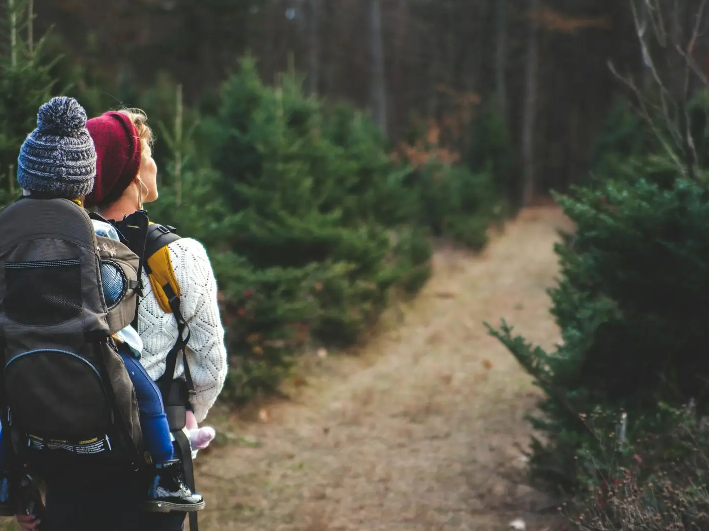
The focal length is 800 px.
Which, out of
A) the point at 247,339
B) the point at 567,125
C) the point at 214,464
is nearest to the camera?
the point at 214,464

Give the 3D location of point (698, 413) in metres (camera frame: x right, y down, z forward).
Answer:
(2.17, 0.93, 5.07)

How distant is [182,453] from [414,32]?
111 ft

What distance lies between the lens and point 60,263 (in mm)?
2174

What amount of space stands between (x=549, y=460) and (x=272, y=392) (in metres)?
3.38

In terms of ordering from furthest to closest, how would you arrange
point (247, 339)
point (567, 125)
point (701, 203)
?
1. point (567, 125)
2. point (247, 339)
3. point (701, 203)

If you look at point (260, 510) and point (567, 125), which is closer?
point (260, 510)

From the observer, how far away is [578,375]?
5.13 metres

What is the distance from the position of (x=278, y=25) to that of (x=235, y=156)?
25.0m

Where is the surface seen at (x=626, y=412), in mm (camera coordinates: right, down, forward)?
(1660, 900, 4906)

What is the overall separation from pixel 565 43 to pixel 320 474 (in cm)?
3179

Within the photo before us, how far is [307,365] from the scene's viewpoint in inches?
358

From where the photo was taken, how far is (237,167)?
9.01 metres

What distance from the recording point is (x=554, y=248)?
7.12 meters

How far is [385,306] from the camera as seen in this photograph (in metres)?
11.1

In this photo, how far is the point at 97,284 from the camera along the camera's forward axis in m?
2.22

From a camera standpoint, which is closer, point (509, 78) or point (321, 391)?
point (321, 391)

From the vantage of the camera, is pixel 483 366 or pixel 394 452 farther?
pixel 483 366

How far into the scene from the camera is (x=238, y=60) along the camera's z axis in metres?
9.95

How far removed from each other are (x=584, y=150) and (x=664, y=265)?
3052cm

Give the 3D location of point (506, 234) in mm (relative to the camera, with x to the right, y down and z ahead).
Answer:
(4050, -812, 21357)

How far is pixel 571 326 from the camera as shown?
5.44 meters

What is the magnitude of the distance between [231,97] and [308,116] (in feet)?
3.30
